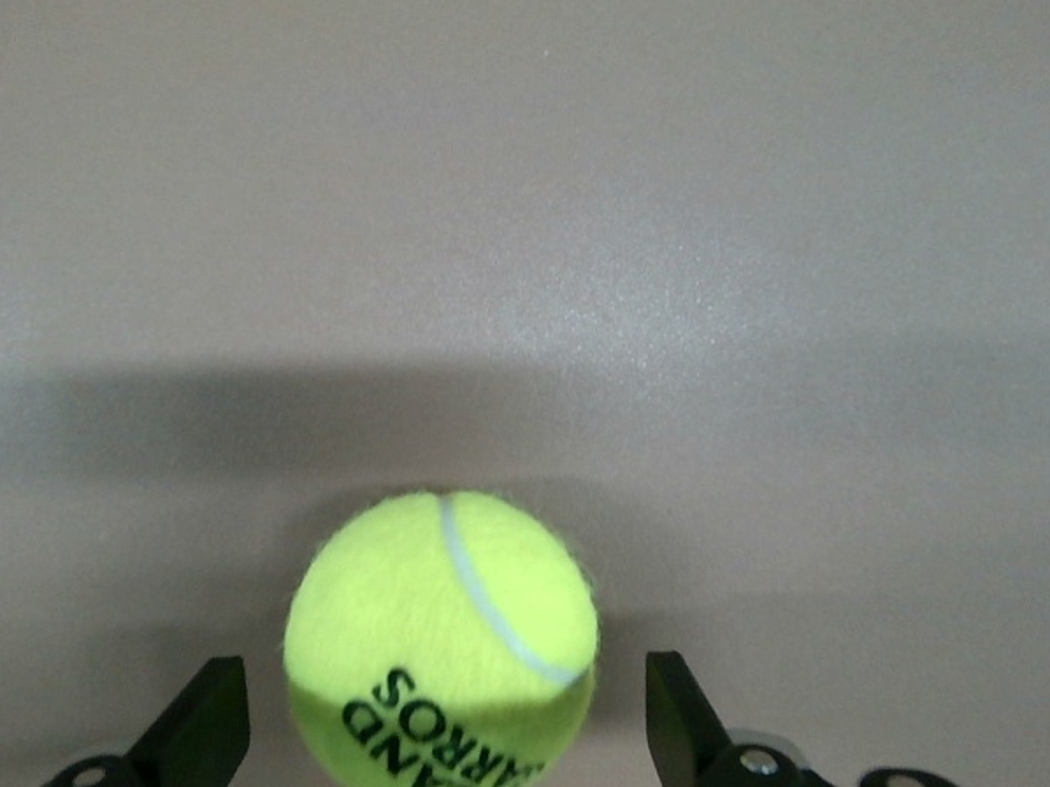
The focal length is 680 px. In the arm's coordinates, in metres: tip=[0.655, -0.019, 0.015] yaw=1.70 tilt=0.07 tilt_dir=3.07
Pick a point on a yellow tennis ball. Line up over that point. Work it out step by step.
Yellow tennis ball: pixel (443, 624)
Going straight down, the gripper lands at: (447, 671)
Error right in the picture ≈ 0.001 m
Error up in the picture ≈ 0.023 m
Picture right, in the arm's axes = (cos(yaw), sin(yaw)) = (cos(1.70), sin(1.70)) = (-0.129, 0.992)
Picture up, in the arm's axes = (-sin(yaw), cos(yaw)) = (-0.992, -0.129)
Move = error right · picture right + error up · picture up = 0.001 · (-0.129, 0.992) + 0.023 · (-0.992, -0.129) = (-0.023, -0.002) m
New position = tip + move = (0.655, -0.019) + (-0.023, -0.002) = (0.632, -0.021) m
Distance to move = √((-0.023)² + (-0.002)²) = 0.023 m
Lined up to begin with (within 0.02 m)? 0.023 ≥ 0.02, so no
